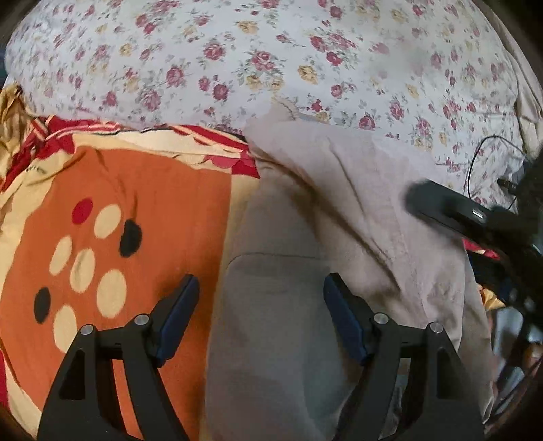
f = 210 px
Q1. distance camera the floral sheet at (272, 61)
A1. 19.9 centimeters

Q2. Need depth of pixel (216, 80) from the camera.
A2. 20.8 centimeters

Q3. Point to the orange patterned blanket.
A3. (102, 237)

